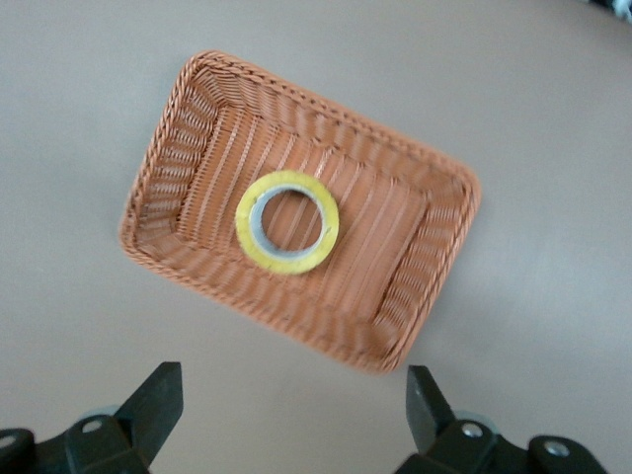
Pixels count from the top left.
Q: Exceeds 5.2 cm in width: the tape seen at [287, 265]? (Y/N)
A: Y
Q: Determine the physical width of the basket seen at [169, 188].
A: 24.3 cm
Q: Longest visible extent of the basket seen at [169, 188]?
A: 34.7 cm
